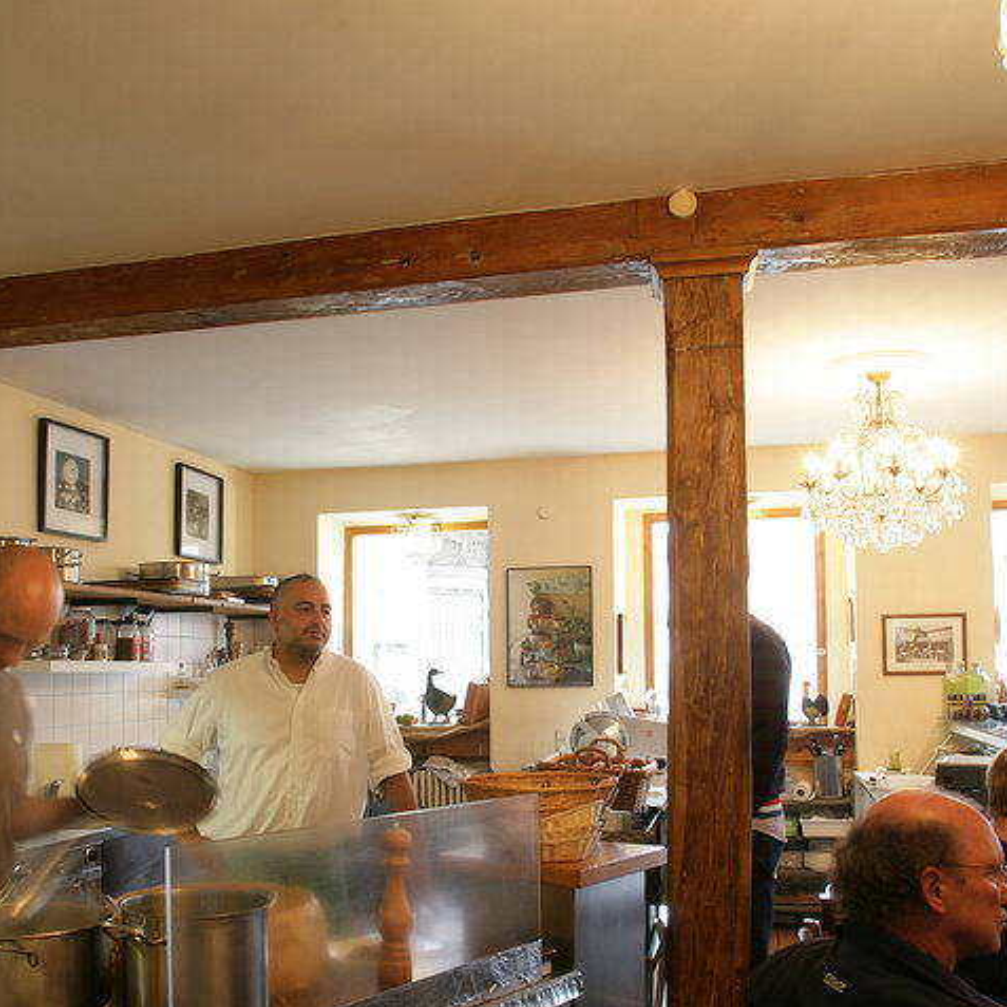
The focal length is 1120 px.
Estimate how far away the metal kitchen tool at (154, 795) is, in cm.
206.8
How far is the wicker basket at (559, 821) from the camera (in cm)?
270.7
